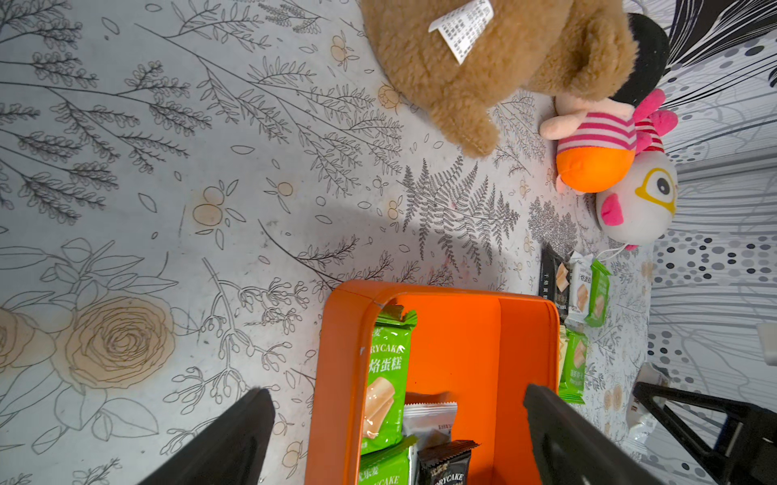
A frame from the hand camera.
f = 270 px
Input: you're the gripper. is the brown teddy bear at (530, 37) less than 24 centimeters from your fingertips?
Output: Yes
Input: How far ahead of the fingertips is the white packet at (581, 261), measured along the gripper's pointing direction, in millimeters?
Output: Estimated 246 millimeters.
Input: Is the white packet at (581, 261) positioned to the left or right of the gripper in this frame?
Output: right
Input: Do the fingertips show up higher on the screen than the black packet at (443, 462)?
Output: Yes.
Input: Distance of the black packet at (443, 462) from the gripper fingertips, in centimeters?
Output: About 12.7 centimeters straight-line.
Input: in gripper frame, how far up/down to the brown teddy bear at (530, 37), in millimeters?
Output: Move the gripper 115 millimeters up.
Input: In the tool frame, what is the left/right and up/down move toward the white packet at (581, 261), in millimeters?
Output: The gripper should go 245 millimeters right and 92 millimeters down.
